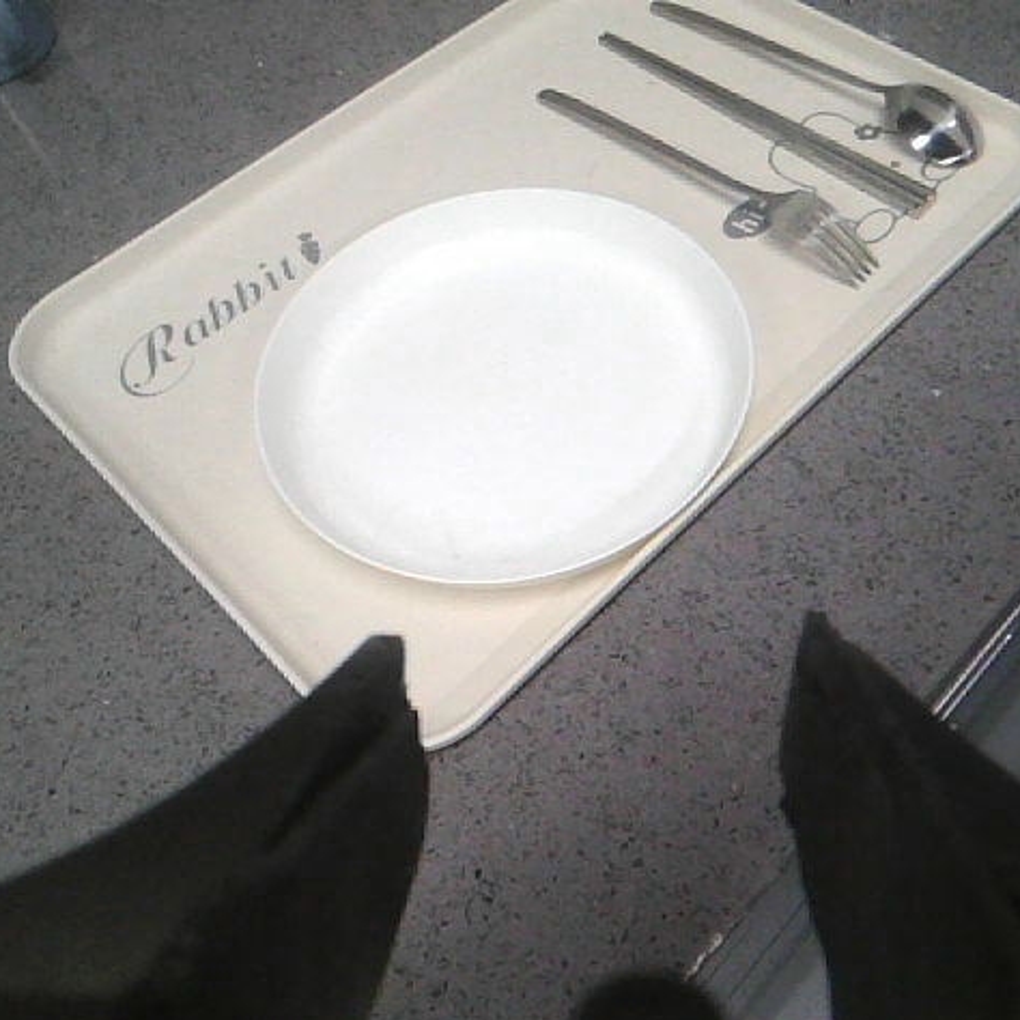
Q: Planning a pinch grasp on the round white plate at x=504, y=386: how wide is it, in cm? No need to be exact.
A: Just about 18 cm.
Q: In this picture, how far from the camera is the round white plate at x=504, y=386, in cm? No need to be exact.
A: It's about 40 cm away.
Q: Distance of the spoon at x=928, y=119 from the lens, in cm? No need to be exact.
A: That's 46 cm.
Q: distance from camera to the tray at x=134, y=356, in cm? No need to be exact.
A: About 43 cm.
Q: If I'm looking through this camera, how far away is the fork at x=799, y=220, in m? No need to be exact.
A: I'd say 0.44 m.
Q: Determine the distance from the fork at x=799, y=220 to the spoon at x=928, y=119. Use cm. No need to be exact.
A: I'd say 8 cm.
